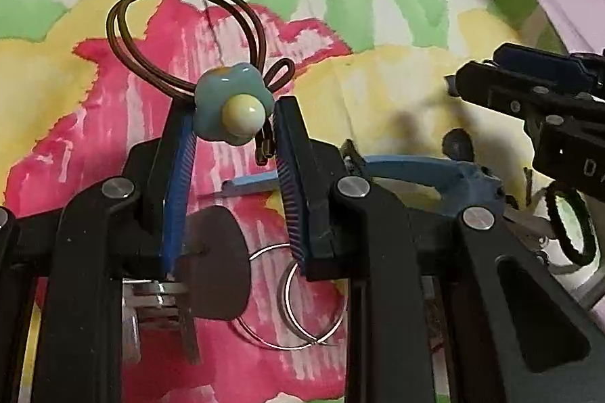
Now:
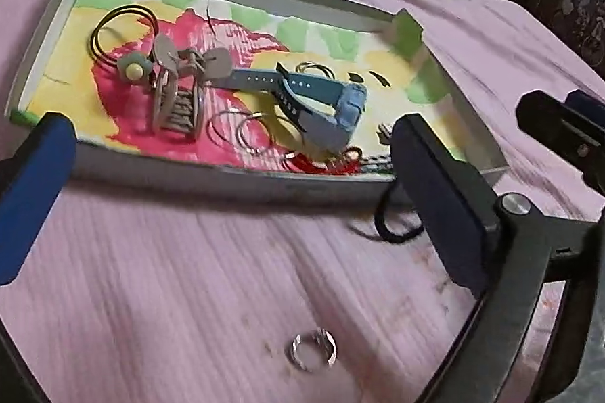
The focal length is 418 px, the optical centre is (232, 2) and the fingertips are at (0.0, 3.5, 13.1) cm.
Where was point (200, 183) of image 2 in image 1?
out of view
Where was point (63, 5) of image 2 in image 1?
out of view
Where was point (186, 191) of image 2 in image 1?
out of view
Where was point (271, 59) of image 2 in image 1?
[325, 83]
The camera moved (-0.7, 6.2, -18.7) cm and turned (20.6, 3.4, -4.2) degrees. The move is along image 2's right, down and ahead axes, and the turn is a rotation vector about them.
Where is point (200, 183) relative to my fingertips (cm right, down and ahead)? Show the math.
In image 1: out of view, so can't triangulate
Depth by eye ≈ 20.0 cm
Right of the camera ≈ -1.6 cm
Down from the camera ≈ 9.3 cm
Offset = (right, down, depth) − fingertips = (-1.6, 9.3, 20.0) − (0.0, 3.5, 13.1) = (-1.6, 5.8, 6.9) cm
Is that point where the fingertips would close? no
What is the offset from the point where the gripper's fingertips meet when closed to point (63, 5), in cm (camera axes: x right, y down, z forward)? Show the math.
In image 1: out of view, so can't triangulate
Depth by eye ≈ 31.3 cm
Right of the camera ≈ -13.4 cm
Down from the camera ≈ 0.2 cm
Offset = (right, down, depth) − fingertips = (-13.4, 0.2, 31.3) − (0.0, 3.5, 13.1) = (-13.4, -3.3, 18.2) cm
Is that point where the fingertips would close? no
